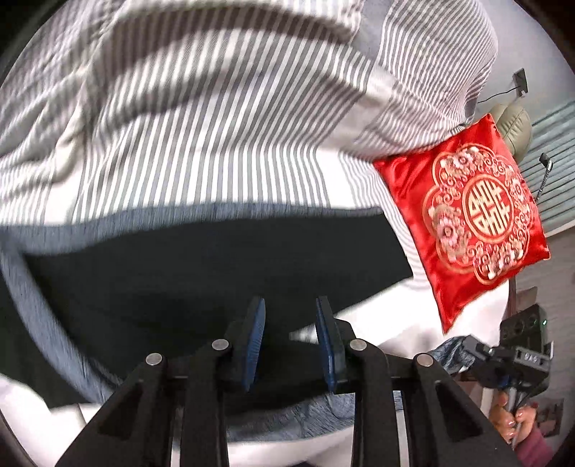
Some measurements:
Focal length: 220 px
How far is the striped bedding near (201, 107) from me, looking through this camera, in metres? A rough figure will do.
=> The depth is 0.22 metres.
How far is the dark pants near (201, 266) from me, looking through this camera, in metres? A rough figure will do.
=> The depth is 0.21 metres.
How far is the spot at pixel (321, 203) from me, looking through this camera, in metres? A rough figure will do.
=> The depth is 0.32 metres.
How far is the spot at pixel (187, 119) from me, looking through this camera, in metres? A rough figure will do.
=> The depth is 0.22 metres.
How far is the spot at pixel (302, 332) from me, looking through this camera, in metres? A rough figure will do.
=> The depth is 0.23 metres.
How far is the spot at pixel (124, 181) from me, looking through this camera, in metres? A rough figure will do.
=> The depth is 0.21 metres.
